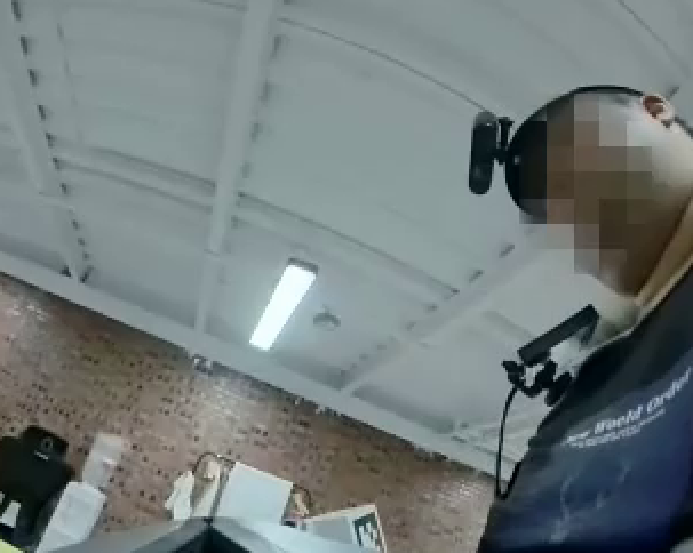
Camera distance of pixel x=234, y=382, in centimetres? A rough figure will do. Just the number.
319

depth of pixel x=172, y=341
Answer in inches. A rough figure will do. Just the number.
122

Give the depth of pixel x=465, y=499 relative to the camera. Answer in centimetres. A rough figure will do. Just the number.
372

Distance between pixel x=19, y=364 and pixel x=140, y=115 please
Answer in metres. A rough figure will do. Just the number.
2.64

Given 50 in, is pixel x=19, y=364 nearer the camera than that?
no

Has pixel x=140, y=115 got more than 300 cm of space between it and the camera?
no

